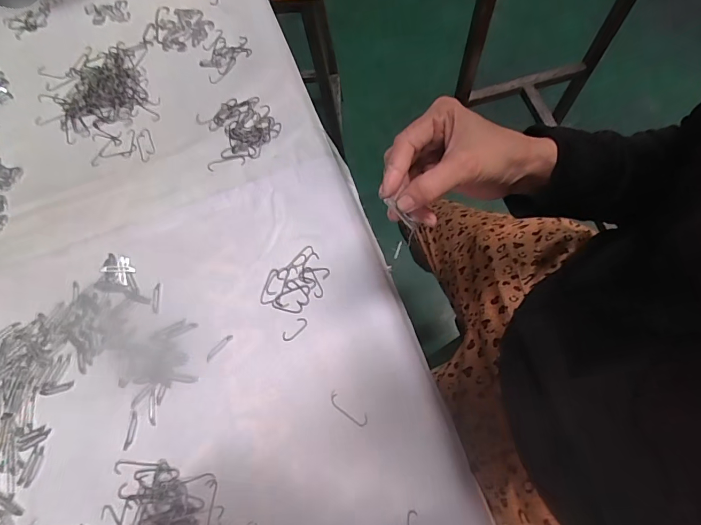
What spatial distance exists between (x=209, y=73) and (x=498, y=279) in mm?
464

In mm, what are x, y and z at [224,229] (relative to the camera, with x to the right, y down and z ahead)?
(-142, -39, 493)

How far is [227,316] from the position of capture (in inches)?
17.94

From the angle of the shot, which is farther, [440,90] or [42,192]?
[440,90]

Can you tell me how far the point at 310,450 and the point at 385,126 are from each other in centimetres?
132.5

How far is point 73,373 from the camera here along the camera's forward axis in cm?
45.4

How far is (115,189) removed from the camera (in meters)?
0.520

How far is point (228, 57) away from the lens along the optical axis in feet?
1.908

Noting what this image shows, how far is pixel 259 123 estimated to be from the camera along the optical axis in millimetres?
534

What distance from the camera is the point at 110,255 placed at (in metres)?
0.490

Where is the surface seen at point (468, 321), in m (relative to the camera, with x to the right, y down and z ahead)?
(0.152, 0.074, 0.530)

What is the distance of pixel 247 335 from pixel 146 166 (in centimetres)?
25.3

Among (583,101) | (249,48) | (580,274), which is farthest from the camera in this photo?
(583,101)

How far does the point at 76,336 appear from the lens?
466mm

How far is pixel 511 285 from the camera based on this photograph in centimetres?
48.1

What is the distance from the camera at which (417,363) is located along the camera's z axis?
1.413 feet

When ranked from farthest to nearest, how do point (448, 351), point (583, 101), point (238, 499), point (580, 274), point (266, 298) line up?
point (583, 101) > point (448, 351) > point (266, 298) > point (238, 499) > point (580, 274)

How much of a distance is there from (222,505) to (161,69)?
0.529 m

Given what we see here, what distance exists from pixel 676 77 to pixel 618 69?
0.280 metres

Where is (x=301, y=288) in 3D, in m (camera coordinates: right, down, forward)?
(-0.050, 0.027, 0.460)

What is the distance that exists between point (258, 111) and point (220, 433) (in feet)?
1.230

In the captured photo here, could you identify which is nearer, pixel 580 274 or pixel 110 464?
pixel 580 274

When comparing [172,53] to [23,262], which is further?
[172,53]
